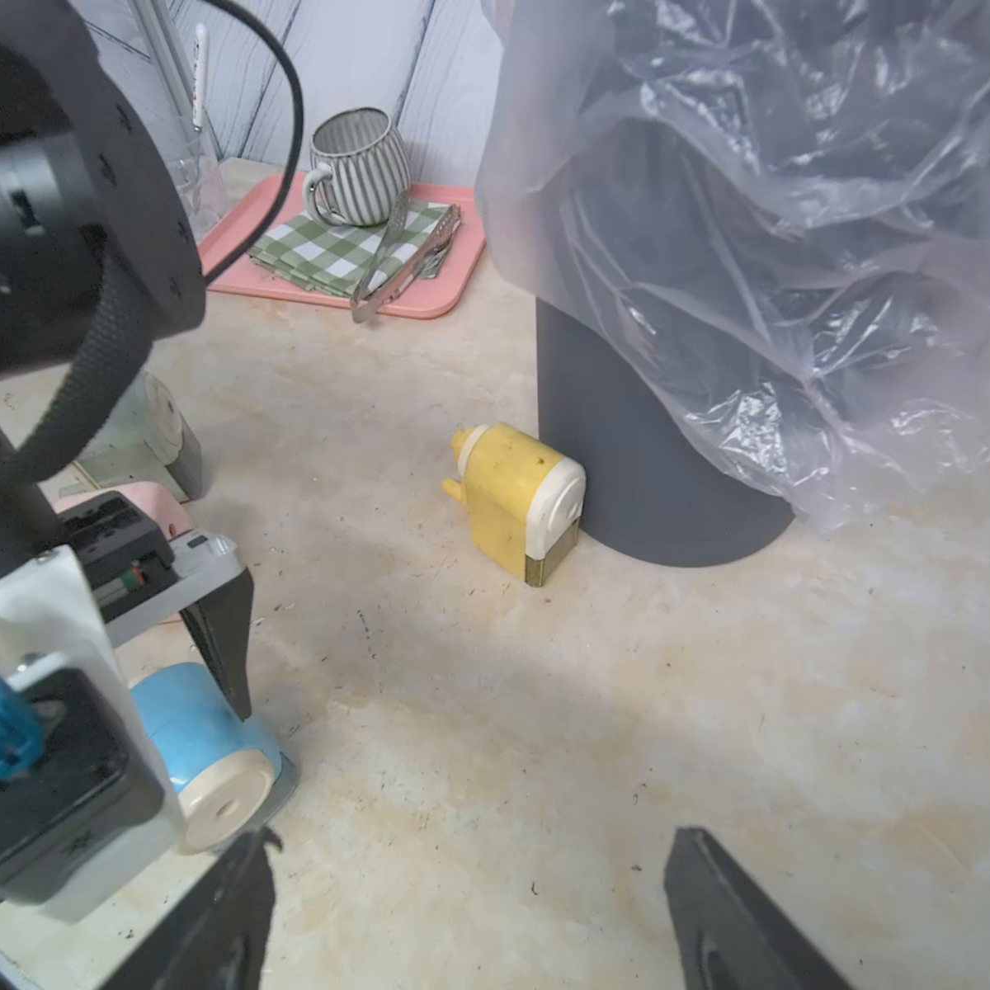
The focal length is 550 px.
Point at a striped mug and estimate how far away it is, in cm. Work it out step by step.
Location: (357, 176)
Opposite edges: (355, 109), (355, 225)
Size in pixels = 225 - 109 = 116 px
Real size ≈ 11.5 cm
Distance = focal length · real size / size in pixels = 550 · 11.5 / 116 = 54.5 cm
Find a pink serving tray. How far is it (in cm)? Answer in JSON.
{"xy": [429, 297], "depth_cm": 51.0}
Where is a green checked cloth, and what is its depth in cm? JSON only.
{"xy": [308, 252], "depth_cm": 54.9}
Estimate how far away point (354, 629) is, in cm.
34.8
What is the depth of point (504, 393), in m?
0.449
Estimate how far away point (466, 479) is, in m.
0.329
